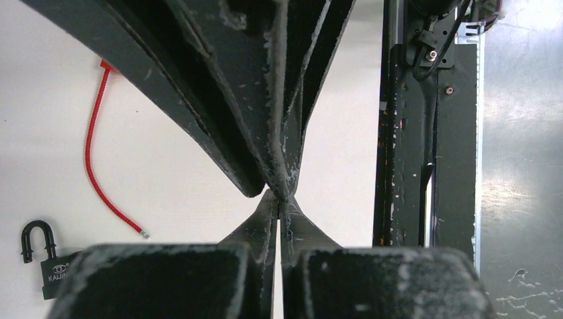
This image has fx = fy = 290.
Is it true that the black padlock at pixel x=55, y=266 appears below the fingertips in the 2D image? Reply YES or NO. YES
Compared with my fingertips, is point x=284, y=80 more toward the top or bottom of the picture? top
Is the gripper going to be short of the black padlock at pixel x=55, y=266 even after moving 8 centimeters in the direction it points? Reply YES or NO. NO
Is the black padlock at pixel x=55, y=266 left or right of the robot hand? left
